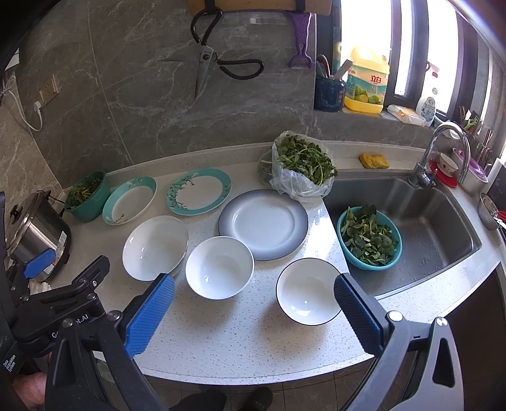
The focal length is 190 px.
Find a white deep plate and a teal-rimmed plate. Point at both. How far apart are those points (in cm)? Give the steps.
White deep plate: pixel (269, 221), depth ≈ 48.1 cm
Teal-rimmed plate: pixel (201, 190), depth ≈ 56.5 cm
Gap in the image plane ≈ 21.7 cm
Depth gap = 56.5 − 48.1 = 8.4 cm
Distance = √(gap in the image plane² + depth gap²) = √(21.7² + 8.4²) = 23.3 cm
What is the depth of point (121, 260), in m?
0.429
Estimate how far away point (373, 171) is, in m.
0.599
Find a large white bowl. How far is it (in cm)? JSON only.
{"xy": [304, 287], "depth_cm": 34.4}
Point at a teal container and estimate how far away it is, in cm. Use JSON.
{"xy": [90, 209], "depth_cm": 48.9}
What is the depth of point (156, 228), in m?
0.433
